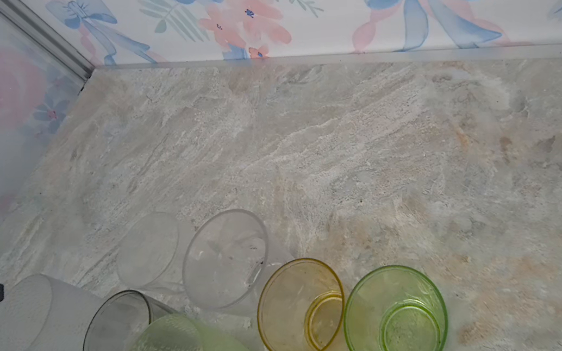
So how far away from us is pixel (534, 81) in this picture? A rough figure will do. Estimated at 14in.
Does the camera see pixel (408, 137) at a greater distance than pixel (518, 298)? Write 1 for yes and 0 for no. 1
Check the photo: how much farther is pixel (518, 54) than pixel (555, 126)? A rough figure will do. My estimate is 2in.
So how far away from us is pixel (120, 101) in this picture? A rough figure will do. The camera is 27in from pixel (120, 101).
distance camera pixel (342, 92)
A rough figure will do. That's 19in.
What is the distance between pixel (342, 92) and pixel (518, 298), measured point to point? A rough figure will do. 12in or so.
